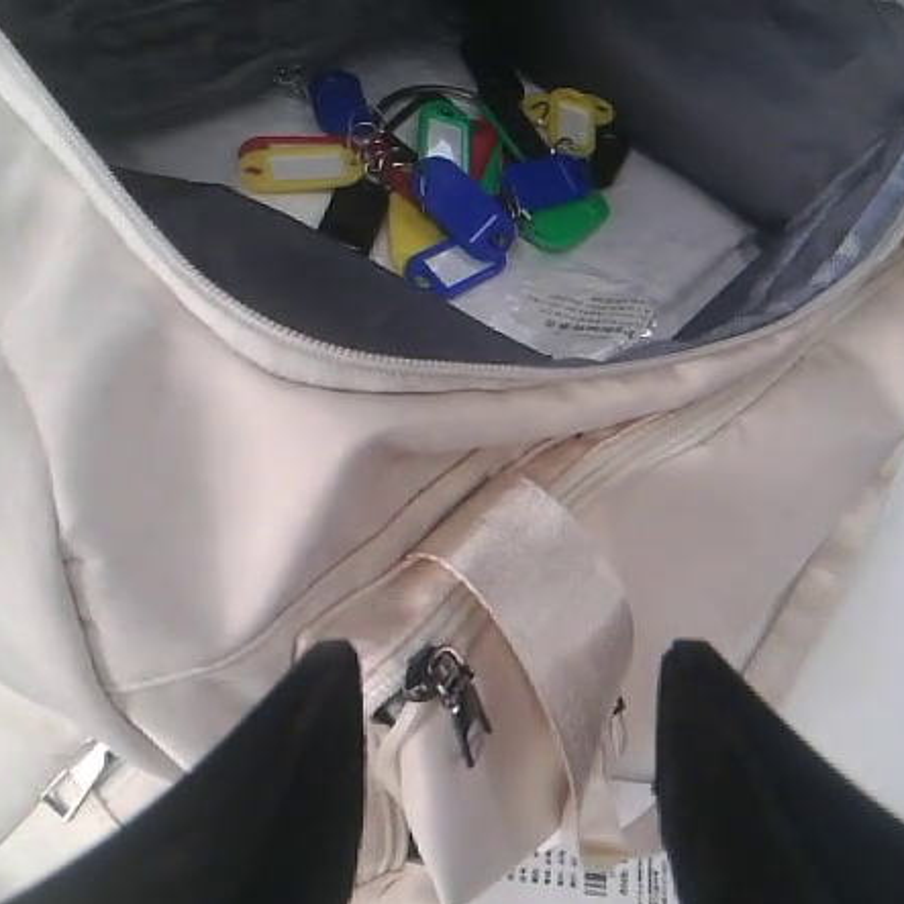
To close the gap between the paper barcode label at (594, 884) and the key tags at (458, 178) by moving only the key tags at (458, 178), which way should the arm slide it in the image, right or left?
=> right
After rotating this photo by 360 degrees, is the key tags at (458, 178) to the right or left of the paper barcode label at (594, 884)?
=> left
